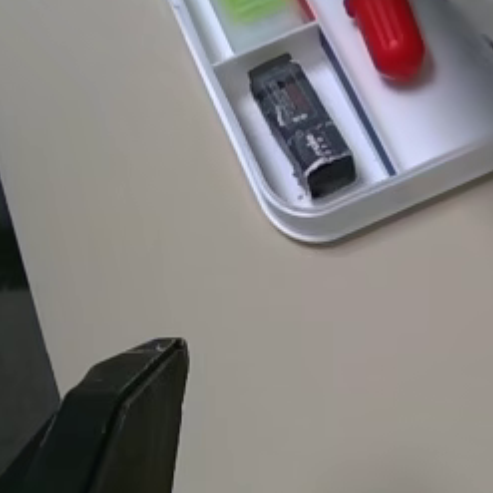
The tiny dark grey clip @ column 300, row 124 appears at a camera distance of 0.23 meters.
